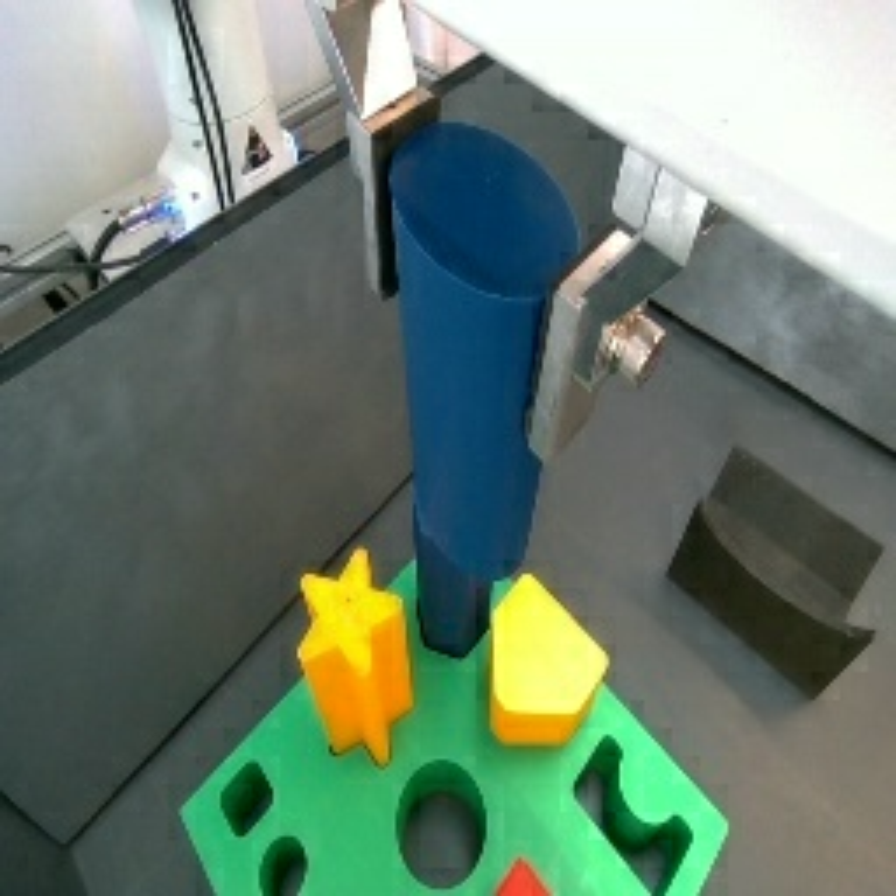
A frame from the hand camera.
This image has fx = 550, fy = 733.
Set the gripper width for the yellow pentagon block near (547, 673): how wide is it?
Just about 64mm.
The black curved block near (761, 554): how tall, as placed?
It's 63mm tall.
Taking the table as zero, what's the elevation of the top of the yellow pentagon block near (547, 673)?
It reaches 100mm.
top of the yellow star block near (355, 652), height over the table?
It reaches 149mm.
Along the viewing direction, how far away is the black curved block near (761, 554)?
It's roughly 452mm from the lens.
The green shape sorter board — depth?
326mm, roughly.
